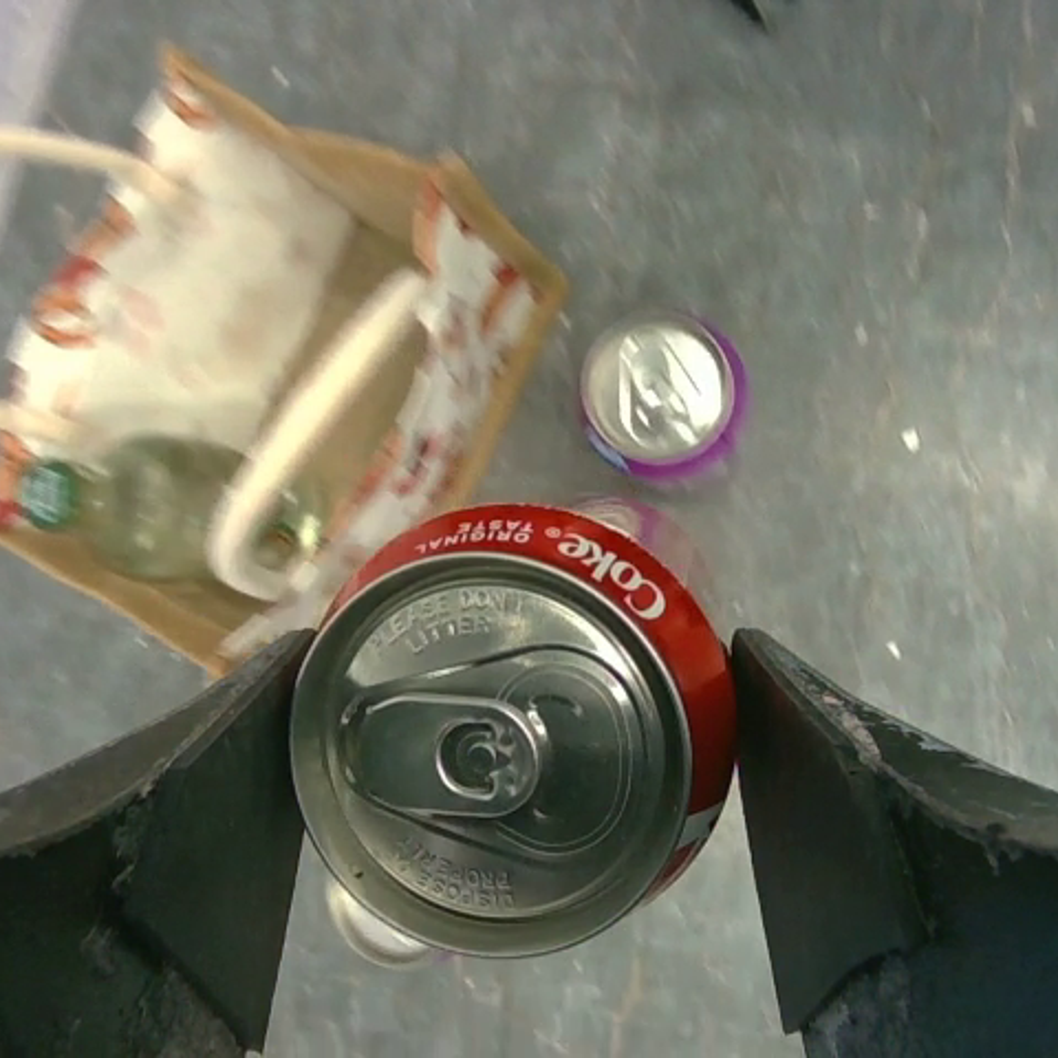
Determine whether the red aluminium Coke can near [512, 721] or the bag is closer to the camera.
red aluminium Coke can
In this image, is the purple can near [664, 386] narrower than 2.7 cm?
no
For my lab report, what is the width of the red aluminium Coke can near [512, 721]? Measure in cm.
6.2
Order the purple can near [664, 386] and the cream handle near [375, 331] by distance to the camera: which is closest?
cream handle
